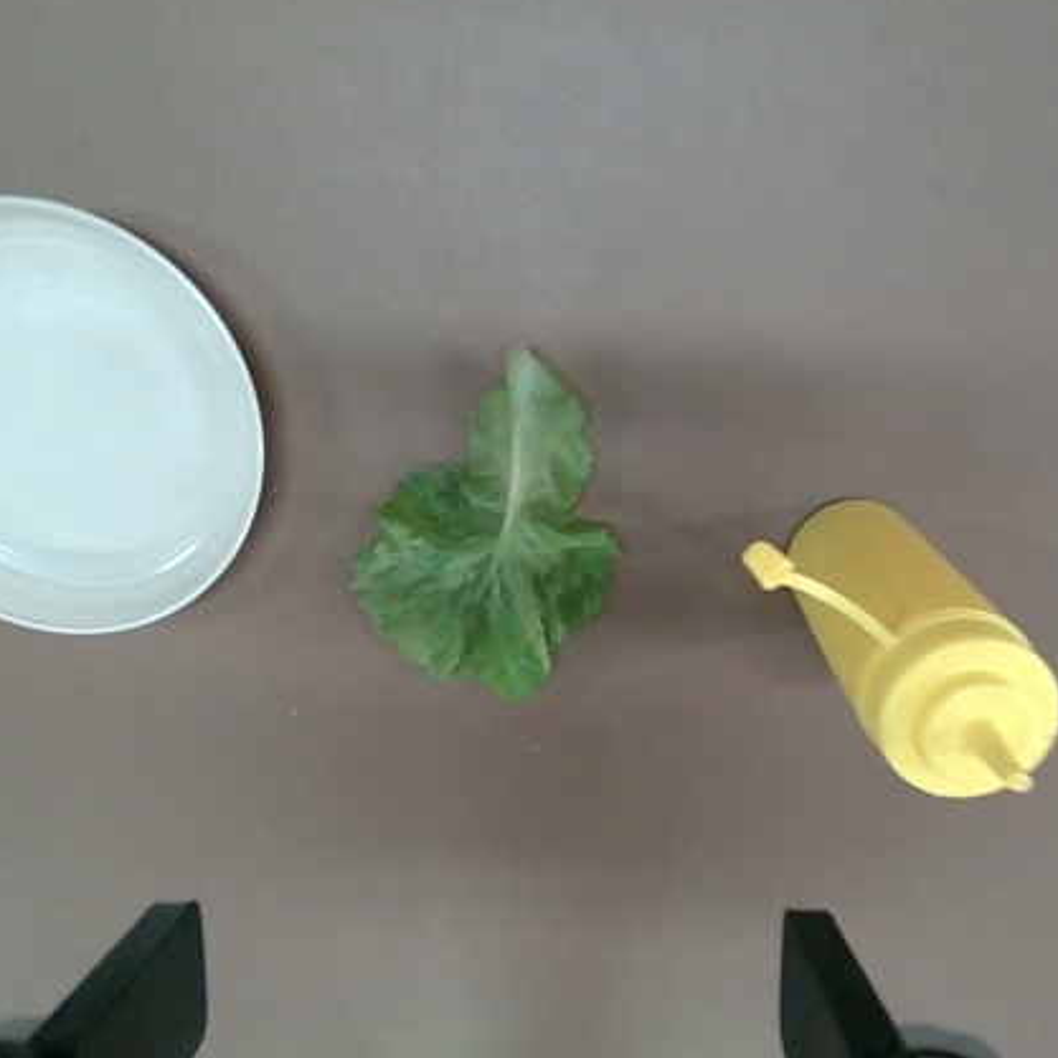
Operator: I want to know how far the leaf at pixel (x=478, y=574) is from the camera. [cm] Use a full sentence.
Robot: The distance from the camera to the leaf at pixel (x=478, y=574) is 46.9 centimeters.
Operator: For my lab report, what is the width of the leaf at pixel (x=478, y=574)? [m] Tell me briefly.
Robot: Measured across, the leaf at pixel (x=478, y=574) comes to 0.140 meters.
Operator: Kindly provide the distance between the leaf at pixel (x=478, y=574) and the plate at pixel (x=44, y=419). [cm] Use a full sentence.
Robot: In the real scene, the leaf at pixel (x=478, y=574) and the plate at pixel (x=44, y=419) are separated by 21.6 centimeters, point to point.
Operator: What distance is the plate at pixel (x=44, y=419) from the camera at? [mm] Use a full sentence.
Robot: In camera coordinates, the plate at pixel (x=44, y=419) has a depth of 458 millimeters.
